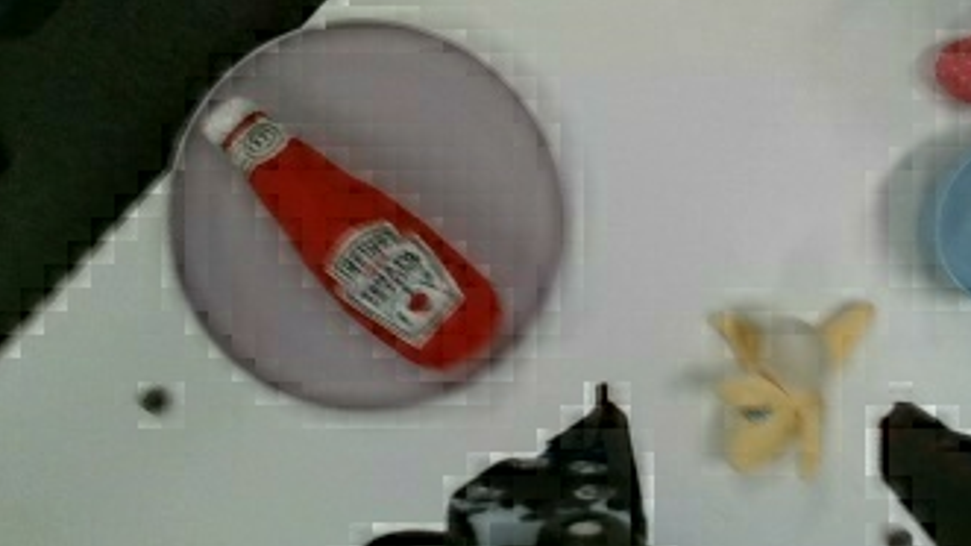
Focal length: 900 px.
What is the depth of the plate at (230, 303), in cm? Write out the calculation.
Actual size ≈ 24.3 cm
Edge pixels: (171, 214), (564, 214)
Size in the image = 564 - 171 = 393 px
Distance from the camera = focal length × actual size / size in the image = 900 × 24.3 / 393 = 55.6 cm
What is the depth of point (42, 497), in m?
0.565
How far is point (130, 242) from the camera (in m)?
0.566
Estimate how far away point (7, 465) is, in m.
0.563
